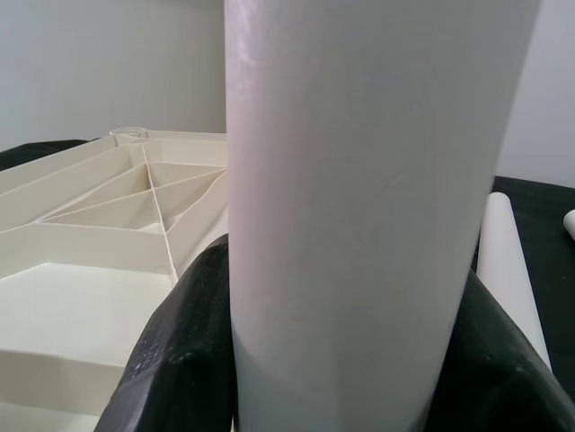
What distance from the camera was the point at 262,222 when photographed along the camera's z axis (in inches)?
2.10

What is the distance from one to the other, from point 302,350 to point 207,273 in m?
0.023

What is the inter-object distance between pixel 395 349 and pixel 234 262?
0.028 meters

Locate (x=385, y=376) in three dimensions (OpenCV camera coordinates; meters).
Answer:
(0.015, 0.025, 0.055)

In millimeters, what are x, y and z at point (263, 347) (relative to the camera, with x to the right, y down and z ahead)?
(-4, 21, 56)

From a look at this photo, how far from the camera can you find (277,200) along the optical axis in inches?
2.09

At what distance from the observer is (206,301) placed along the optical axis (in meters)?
0.061

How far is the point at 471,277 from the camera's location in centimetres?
6.6

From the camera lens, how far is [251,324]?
57 millimetres

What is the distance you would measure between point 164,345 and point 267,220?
25 millimetres

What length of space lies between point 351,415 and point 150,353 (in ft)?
0.107

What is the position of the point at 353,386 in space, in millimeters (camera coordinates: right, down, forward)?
(10, 27, 55)

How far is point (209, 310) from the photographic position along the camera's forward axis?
0.060 meters

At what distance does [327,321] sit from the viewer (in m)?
0.053

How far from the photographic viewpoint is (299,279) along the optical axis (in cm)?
5.3

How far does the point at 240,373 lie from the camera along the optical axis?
0.061 m
